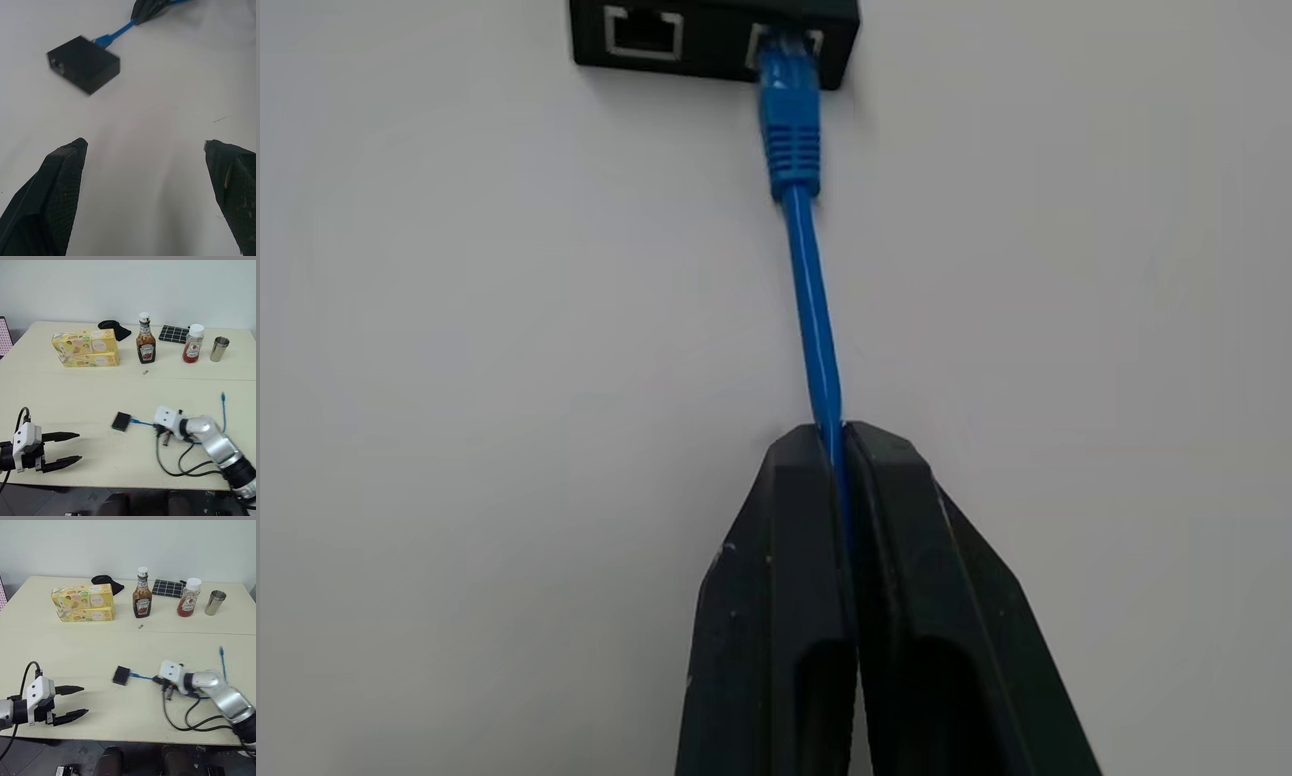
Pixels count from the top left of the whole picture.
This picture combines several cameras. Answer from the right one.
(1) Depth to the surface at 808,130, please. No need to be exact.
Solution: Approx. 112 millimetres
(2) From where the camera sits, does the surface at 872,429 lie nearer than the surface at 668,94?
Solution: Yes
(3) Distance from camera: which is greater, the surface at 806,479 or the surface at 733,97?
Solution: The surface at 733,97
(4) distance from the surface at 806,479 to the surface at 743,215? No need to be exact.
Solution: Approx. 63 millimetres
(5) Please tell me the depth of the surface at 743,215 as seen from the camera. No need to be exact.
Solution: Approx. 120 millimetres
